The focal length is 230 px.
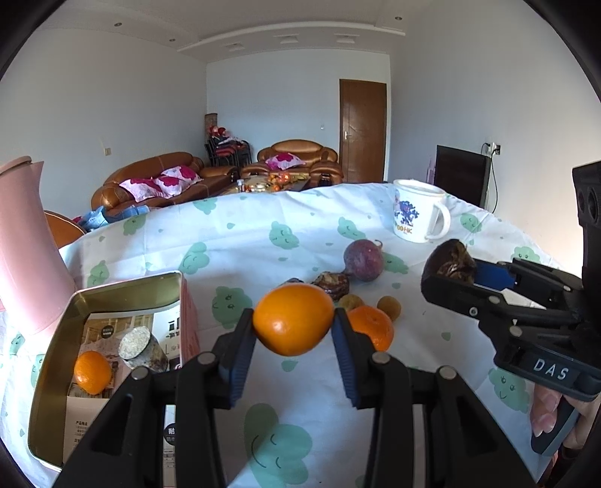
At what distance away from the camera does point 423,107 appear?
7.327 feet

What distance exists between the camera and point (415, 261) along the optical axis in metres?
0.308

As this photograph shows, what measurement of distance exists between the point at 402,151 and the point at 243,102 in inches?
118.43

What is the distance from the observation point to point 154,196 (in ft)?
6.417

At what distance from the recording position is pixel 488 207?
1032 mm

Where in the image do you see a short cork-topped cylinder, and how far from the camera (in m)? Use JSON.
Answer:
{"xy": [142, 349], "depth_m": 0.134}

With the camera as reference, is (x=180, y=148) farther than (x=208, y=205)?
Yes

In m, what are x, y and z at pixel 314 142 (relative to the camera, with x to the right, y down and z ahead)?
(0.362, -1.964, 3.585)

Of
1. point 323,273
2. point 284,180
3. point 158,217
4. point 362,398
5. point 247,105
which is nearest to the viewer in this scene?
point 362,398

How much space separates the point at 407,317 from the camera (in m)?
0.213

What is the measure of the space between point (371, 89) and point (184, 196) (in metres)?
3.682

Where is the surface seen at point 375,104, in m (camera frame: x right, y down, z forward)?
(1.500, -2.796, 3.352)

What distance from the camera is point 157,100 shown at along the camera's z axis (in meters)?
2.374

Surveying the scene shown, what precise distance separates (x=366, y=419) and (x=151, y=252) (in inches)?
13.73

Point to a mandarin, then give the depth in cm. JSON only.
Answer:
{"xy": [370, 326], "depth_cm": 16.5}

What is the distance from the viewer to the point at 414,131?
2653mm

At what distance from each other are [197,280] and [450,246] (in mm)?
277

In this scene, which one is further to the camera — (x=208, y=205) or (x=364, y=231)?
(x=364, y=231)

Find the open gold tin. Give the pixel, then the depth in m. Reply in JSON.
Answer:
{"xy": [124, 287], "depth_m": 0.196}

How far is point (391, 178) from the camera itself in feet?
12.502
